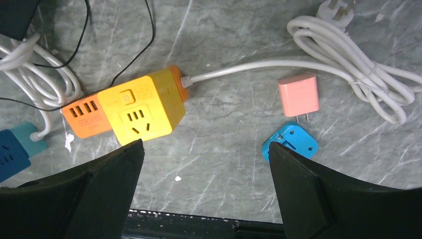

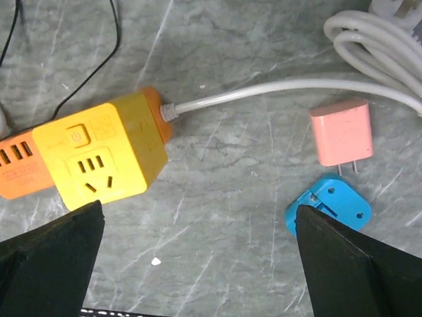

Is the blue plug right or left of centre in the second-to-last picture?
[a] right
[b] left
[a]
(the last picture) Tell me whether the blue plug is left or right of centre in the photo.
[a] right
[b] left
[a]
